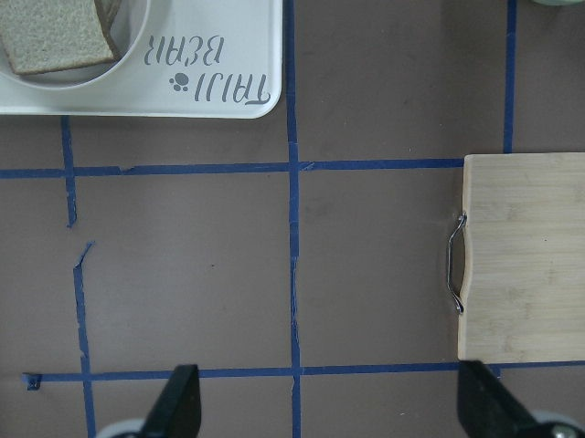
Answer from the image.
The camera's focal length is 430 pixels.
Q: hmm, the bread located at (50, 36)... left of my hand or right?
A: left
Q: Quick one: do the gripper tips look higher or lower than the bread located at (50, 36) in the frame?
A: lower
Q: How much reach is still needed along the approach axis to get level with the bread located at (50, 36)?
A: 277 millimeters
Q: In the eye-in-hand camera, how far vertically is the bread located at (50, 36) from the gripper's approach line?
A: 207 millimeters up
